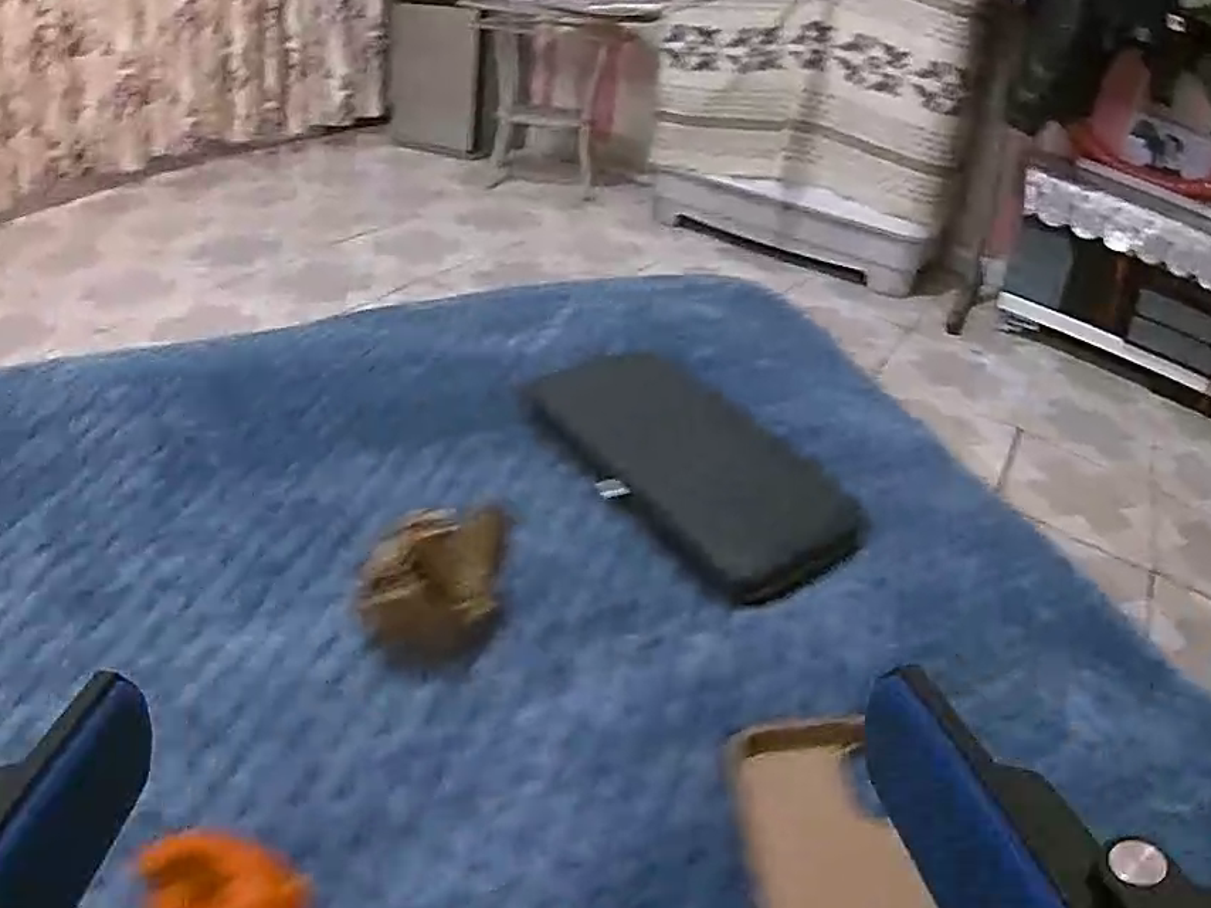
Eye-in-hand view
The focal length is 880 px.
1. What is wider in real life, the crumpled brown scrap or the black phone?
black phone
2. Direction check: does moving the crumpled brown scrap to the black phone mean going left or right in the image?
right
